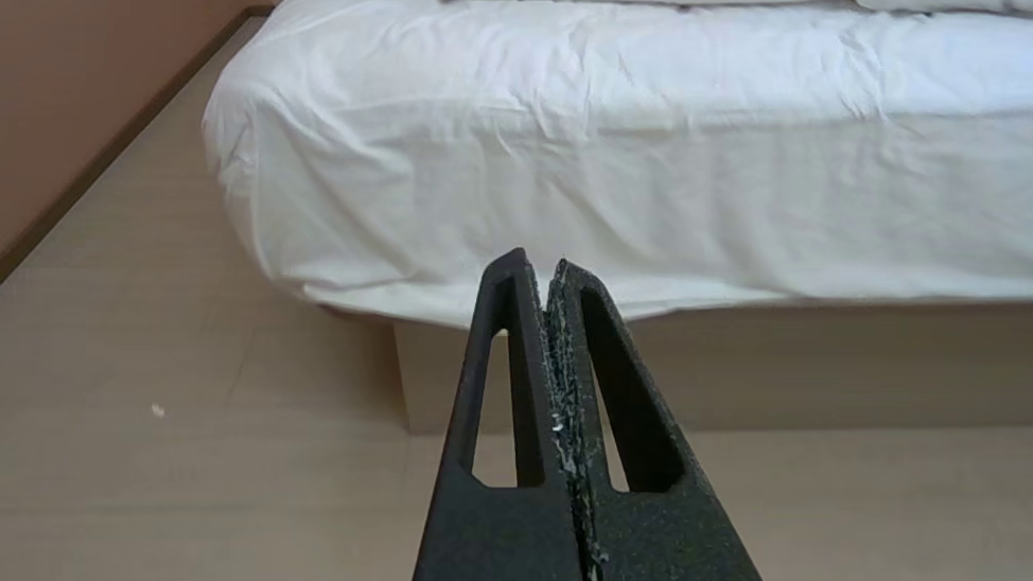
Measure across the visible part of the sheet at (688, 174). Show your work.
Actual size: about 34.5 cm
Opposite edges: (683, 307), (696, 8)
Size in pixels = sqrt((696 - 683)^2 + (307 - 8)^2) = 299 px
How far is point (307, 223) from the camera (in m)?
0.769
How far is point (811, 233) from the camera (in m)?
0.737
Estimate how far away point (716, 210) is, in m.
0.729
